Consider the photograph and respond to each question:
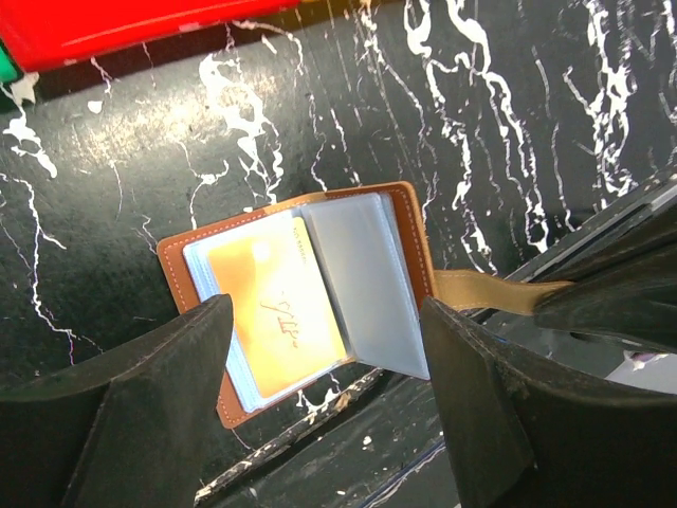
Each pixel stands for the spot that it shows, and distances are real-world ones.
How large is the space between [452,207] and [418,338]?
0.120m

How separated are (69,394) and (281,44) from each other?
0.207 m

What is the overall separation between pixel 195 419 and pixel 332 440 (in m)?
0.174

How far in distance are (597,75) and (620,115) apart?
4.6 centimetres

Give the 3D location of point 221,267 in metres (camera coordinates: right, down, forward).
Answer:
(-0.055, 0.005, 0.208)

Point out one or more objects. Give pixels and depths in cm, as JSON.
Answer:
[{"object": "pale blue-grey panel", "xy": [365, 279], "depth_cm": 20.5}, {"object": "gold card", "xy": [277, 319], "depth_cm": 22.2}]

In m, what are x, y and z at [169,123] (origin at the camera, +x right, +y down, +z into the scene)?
(-0.077, -0.065, 0.198)

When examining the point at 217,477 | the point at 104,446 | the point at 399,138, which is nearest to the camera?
the point at 104,446

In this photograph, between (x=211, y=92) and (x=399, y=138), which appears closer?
(x=211, y=92)

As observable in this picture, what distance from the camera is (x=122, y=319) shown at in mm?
197

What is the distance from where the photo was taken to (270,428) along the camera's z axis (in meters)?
0.238

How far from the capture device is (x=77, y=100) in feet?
0.593

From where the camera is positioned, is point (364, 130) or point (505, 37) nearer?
point (364, 130)

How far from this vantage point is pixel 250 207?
0.220 m

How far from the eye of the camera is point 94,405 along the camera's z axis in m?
0.062

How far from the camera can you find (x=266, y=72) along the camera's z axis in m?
0.217

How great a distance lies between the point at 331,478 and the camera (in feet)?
0.864

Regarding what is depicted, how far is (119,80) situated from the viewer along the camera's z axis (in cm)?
18.7
